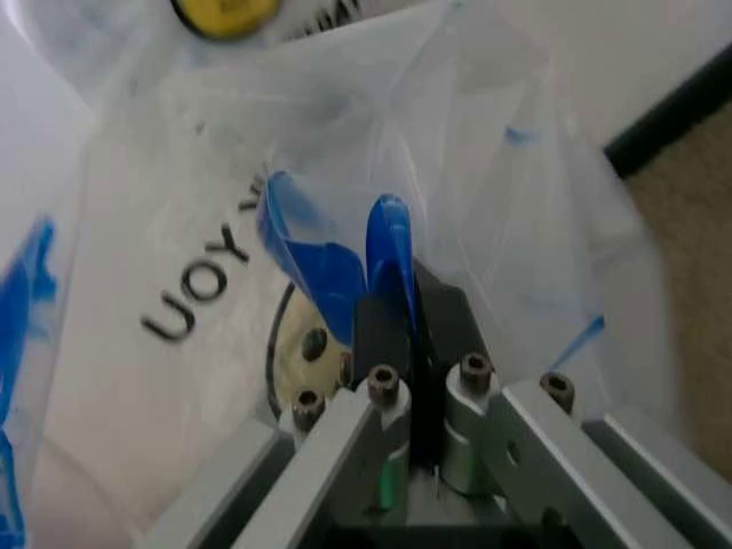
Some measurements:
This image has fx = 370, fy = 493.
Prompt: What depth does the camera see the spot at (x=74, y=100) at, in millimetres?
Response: 343

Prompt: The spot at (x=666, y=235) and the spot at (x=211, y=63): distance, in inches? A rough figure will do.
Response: 19

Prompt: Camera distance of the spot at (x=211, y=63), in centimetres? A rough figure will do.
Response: 33

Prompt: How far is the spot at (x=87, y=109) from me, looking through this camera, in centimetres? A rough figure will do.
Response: 35

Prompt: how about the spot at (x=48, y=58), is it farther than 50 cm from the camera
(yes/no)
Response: no

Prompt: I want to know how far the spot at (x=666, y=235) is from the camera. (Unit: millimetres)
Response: 391

